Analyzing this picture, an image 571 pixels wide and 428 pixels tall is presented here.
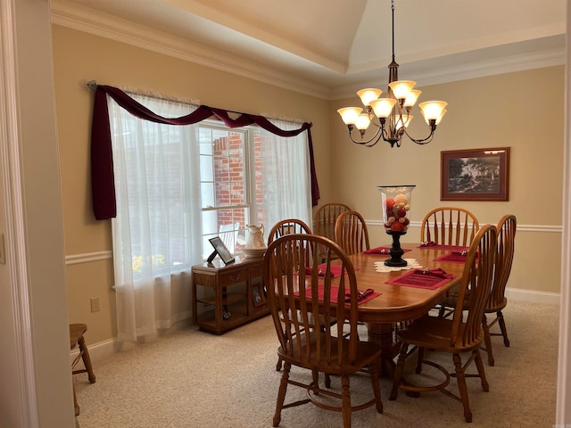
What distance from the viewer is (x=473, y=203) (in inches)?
191

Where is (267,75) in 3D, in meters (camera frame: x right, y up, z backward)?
(-0.20, 1.54, -4.78)

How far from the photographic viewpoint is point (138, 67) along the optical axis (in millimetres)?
3537

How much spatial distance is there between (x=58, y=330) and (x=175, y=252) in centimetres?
222

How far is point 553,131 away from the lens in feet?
14.4

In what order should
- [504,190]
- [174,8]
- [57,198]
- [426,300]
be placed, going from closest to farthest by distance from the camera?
[57,198]
[426,300]
[174,8]
[504,190]

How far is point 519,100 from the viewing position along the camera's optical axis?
4.55 meters

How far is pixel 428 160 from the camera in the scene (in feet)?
16.8

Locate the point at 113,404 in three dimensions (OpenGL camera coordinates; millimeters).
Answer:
(-1046, -1160, -2613)

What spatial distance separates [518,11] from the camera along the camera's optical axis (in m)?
3.92

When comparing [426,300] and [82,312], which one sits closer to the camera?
[426,300]

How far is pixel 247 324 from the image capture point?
13.3ft

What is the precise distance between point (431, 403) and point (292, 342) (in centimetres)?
97

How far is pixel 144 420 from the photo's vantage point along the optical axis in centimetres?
243

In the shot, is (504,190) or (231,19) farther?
(504,190)

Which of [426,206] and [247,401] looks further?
[426,206]

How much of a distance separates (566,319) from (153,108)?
337 cm

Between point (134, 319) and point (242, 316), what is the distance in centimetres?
100

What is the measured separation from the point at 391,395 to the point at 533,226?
2963 millimetres

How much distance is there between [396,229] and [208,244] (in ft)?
6.80

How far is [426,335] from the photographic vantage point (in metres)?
2.44

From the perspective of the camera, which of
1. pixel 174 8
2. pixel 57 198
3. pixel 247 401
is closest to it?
pixel 57 198

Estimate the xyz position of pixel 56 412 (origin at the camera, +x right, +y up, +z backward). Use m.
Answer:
(-0.88, -0.76, -1.65)
